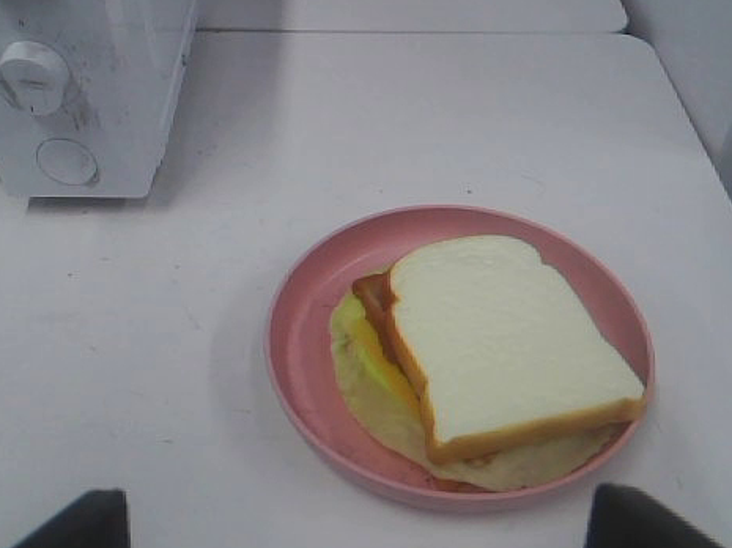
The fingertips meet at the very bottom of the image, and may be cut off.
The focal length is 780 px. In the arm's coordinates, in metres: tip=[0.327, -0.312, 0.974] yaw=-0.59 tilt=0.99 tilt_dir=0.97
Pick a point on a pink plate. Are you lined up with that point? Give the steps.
Pink plate: pixel (310, 361)
Where the gripper would land if lowered vertically: below the picture
Offset right in the picture ≈ -0.014 m
Offset up in the picture ≈ 0.206 m
Picture right, in the arm's axes = (cos(yaw), sin(yaw)) = (cos(-0.59), sin(-0.59)) = (0.831, -0.556)
Picture up, in the arm's axes = (-sin(yaw), cos(yaw)) = (0.556, 0.831)
Move = offset right × picture right + offset up × picture up = -0.014 × (0.831, -0.556) + 0.206 × (0.556, 0.831) = (0.103, 0.179) m
Target = tip + move = (0.327, -0.312) + (0.103, 0.179) = (0.430, -0.133) m
Length of the move = √(0.103² + 0.179²) = 0.207 m
Lined up (within 0.02 m)? 0.207 ≥ 0.02, so no
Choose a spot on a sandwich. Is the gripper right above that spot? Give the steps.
Sandwich: pixel (491, 358)
Where the gripper would land if lowered vertically: below the picture
Offset right in the picture ≈ 0.077 m
Offset up in the picture ≈ 0.176 m
Picture right, in the arm's axes = (cos(yaw), sin(yaw)) = (cos(-0.59), sin(-0.59)) = (0.831, -0.556)
Picture up, in the arm's axes = (-sin(yaw), cos(yaw)) = (0.556, 0.831)
Move = offset right × picture right + offset up × picture up = 0.077 × (0.831, -0.556) + 0.176 × (0.556, 0.831) = (0.162, 0.103) m
Target = tip + move = (0.327, -0.312) + (0.162, 0.103) = (0.489, -0.209) m
Length of the move = √(0.162² + 0.103²) = 0.192 m
Lined up (within 0.02 m)? 0.192 ≥ 0.02, so no
